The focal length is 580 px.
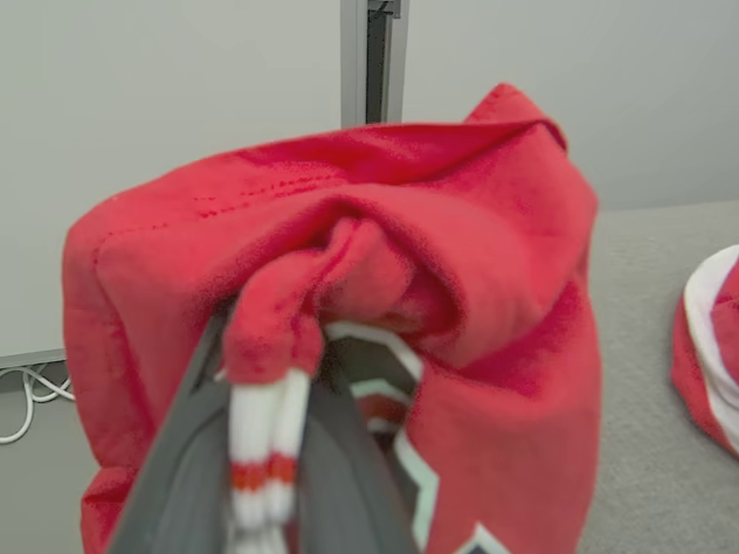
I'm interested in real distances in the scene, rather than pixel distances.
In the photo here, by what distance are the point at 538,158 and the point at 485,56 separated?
64.9 cm

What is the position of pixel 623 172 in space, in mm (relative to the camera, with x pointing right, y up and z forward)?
(348, 146, 859)

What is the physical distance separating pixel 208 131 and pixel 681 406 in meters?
0.553

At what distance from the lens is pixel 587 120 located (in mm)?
800

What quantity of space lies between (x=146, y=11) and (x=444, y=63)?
1.144ft

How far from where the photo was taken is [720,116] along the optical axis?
85.2cm

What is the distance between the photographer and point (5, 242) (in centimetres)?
65.5

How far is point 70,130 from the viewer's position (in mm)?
614

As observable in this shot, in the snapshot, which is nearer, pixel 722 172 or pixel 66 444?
pixel 66 444

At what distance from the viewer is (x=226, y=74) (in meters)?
0.635

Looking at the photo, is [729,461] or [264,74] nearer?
[729,461]

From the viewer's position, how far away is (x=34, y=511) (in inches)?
24.48

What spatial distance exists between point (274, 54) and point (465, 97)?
244mm

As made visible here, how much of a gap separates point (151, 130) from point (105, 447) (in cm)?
58.7

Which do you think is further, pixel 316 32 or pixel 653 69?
pixel 653 69

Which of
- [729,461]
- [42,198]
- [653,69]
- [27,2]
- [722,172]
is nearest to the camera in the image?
[729,461]

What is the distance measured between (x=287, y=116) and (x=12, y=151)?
0.326 metres

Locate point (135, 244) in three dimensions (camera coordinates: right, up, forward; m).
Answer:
(-0.041, 0.006, 0.097)

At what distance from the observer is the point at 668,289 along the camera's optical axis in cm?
37.6

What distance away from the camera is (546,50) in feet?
2.401

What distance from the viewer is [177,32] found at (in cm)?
59.7

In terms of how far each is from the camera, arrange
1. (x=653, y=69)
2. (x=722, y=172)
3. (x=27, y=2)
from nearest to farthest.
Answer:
(x=27, y=2)
(x=653, y=69)
(x=722, y=172)

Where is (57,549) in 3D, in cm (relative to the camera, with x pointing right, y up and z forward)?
(-34.4, -30.6, 58.5)
